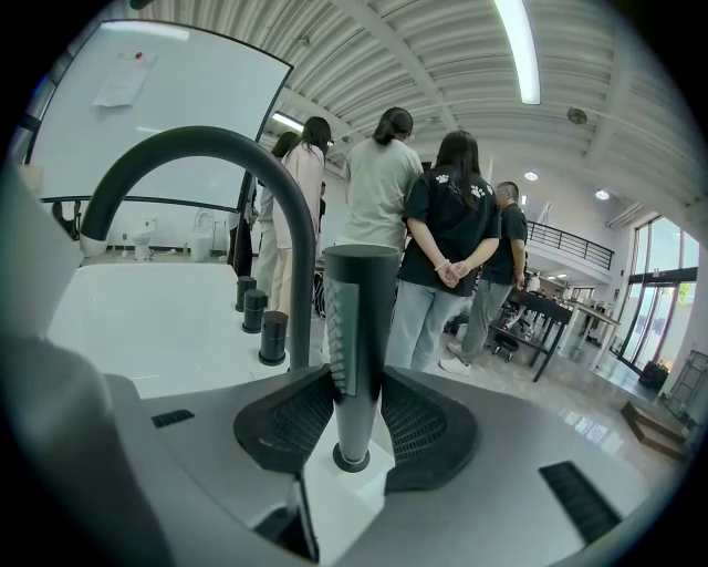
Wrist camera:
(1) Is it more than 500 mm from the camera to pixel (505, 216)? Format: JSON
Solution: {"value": true}
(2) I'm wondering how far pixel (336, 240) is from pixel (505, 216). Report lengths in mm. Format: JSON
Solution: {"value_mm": 1132}
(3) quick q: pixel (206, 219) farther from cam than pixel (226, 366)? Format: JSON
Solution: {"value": true}
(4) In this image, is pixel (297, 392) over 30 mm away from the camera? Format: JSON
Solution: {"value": true}
